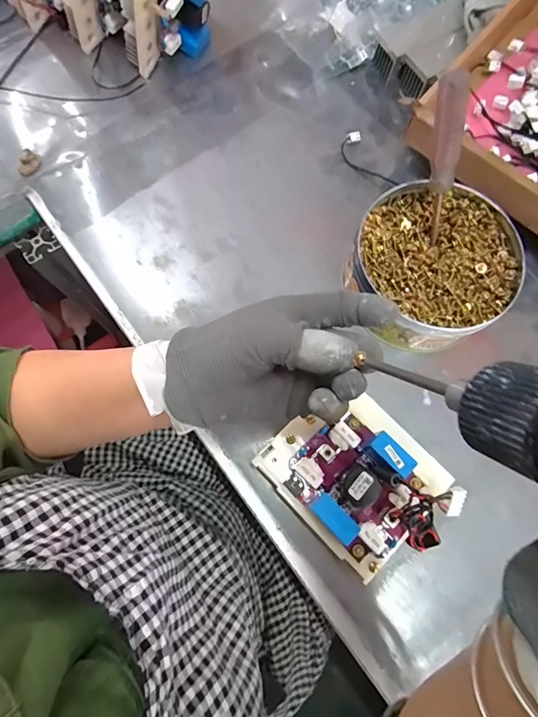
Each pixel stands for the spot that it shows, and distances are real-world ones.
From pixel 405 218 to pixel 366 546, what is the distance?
296mm

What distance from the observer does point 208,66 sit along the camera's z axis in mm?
471

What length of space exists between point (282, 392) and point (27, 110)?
45.5cm

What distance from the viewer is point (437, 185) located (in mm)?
326

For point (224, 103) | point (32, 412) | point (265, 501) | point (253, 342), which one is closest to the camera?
point (253, 342)

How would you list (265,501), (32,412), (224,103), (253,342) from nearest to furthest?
(253,342), (32,412), (265,501), (224,103)

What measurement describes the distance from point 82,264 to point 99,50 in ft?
0.91

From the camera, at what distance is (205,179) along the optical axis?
42.9cm

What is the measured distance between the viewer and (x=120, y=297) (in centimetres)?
38.6

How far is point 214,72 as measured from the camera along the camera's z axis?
18.54 inches

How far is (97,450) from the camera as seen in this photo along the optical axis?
1.616 feet

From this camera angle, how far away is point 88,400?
0.27 metres

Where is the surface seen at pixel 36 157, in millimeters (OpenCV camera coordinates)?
(-252, -219, 424)

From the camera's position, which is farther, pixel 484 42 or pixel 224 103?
pixel 224 103

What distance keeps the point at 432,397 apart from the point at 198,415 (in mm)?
233

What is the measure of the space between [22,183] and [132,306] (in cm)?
18.9

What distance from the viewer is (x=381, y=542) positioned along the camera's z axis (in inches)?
11.61

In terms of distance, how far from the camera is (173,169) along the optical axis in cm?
42.8

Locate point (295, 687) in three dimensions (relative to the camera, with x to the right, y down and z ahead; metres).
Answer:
(0.031, 0.389, 0.462)

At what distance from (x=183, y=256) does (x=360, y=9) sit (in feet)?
1.31

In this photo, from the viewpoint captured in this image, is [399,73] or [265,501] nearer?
[265,501]

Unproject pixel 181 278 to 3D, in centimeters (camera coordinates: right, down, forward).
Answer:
(-8.9, -8.2, 39.7)

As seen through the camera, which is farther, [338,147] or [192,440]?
[192,440]
